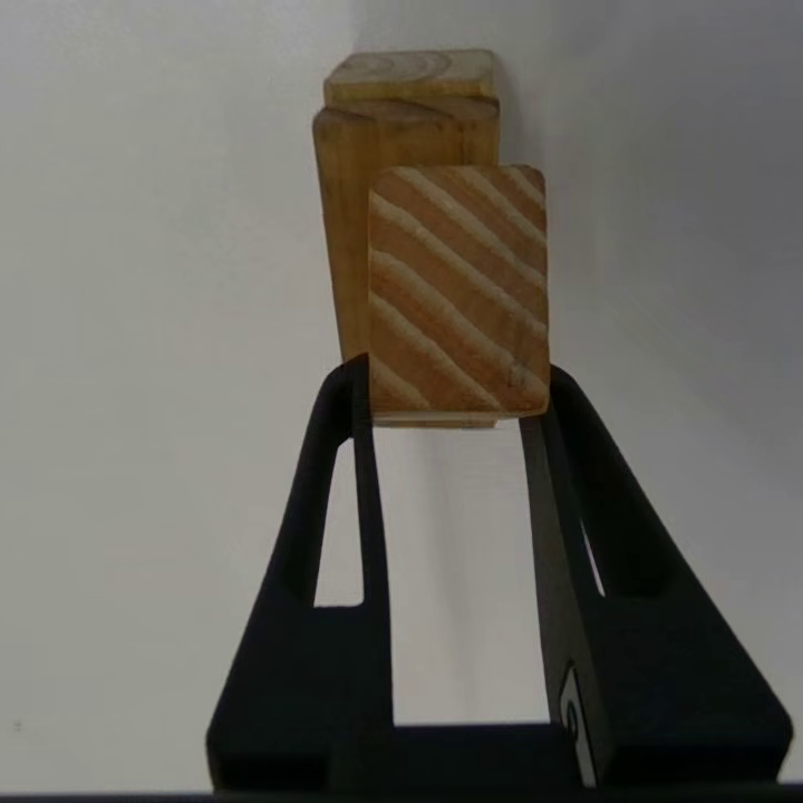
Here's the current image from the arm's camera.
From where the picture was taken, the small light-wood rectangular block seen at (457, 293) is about 10cm away.
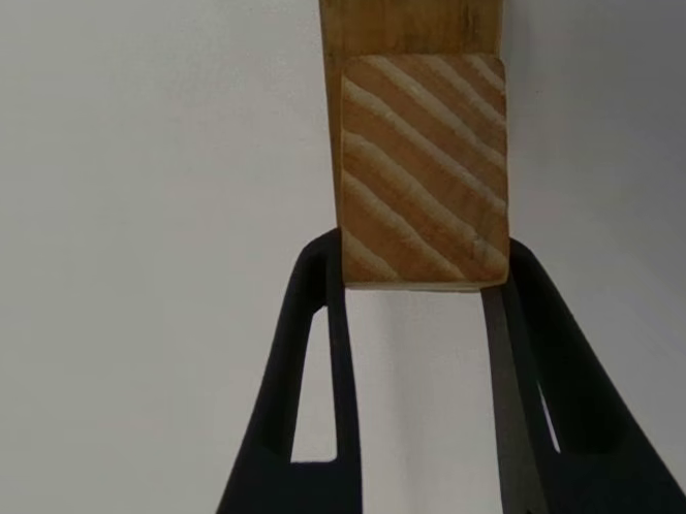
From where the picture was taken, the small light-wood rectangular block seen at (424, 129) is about 9cm away.
